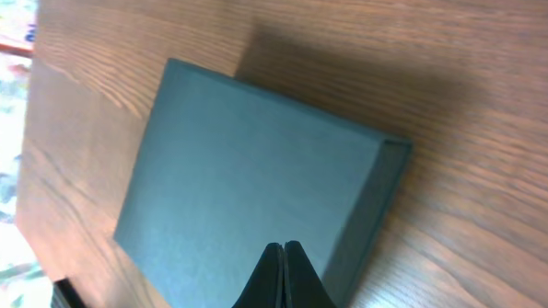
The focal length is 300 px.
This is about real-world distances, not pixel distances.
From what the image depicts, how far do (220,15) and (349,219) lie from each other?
11.06 inches

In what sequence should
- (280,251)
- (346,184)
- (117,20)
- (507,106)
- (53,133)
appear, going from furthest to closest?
1. (53,133)
2. (117,20)
3. (507,106)
4. (346,184)
5. (280,251)

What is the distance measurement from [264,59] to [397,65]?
13.2 centimetres

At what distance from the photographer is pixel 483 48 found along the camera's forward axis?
0.643ft

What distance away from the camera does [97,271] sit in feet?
1.73

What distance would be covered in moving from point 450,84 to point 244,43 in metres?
0.20

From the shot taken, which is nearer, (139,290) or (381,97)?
(381,97)

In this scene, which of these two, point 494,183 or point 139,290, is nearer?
point 494,183

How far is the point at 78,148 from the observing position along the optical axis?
0.56 m

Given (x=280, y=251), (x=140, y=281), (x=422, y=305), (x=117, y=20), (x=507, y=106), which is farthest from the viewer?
(x=117, y=20)

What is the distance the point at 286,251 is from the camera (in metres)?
0.09

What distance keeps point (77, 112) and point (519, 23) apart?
650 millimetres

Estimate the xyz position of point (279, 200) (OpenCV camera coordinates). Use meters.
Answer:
(0.004, 0.029, 0.186)

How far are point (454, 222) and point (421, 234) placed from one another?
2.5 centimetres

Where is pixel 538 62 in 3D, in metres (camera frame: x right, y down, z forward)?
(0.163, -0.057, 0.179)

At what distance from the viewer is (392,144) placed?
0.566 feet

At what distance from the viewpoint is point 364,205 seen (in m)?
0.18

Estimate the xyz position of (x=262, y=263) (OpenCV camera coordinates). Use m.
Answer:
(-0.003, 0.028, 0.077)

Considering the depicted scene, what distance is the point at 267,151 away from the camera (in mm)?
193

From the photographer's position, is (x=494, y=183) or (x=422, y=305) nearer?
(x=494, y=183)

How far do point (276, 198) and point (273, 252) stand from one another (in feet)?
0.34

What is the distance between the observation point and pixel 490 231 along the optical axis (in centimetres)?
19.4

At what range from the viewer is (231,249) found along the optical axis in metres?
0.21
